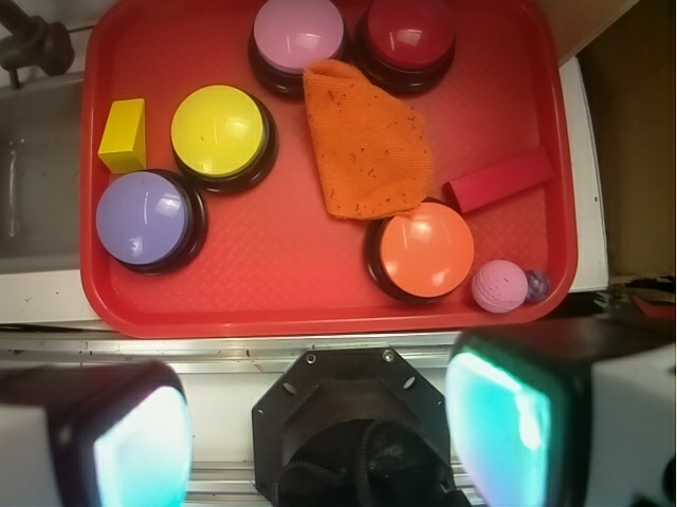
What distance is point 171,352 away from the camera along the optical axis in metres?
0.293

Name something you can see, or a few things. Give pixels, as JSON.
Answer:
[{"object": "pink button", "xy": [298, 33]}, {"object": "tray", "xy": [317, 300]}, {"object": "orange cloth", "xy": [366, 142]}]

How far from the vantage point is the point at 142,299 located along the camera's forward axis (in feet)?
0.962
